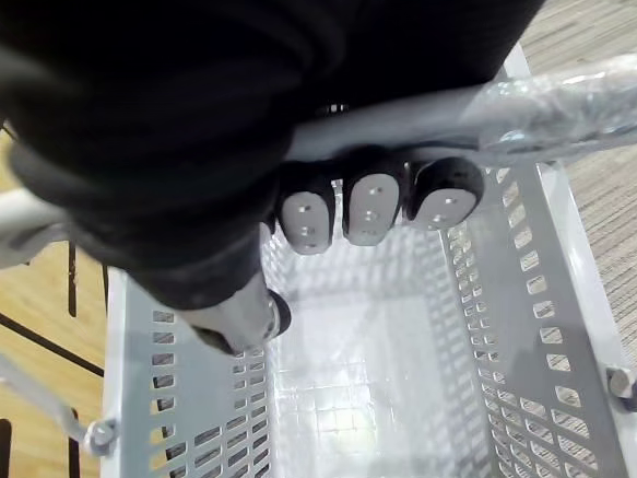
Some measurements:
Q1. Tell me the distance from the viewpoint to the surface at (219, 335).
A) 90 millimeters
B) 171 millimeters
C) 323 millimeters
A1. A) 90 millimeters

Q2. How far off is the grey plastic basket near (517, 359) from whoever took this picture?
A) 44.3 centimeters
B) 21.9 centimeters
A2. B) 21.9 centimeters

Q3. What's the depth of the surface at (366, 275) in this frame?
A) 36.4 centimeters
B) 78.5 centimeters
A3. A) 36.4 centimeters

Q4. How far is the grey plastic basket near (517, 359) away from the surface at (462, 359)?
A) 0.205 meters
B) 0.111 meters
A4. B) 0.111 meters

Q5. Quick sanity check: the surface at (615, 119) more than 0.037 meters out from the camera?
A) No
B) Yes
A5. B) Yes

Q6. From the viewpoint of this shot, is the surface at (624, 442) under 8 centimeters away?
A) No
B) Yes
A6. A) No

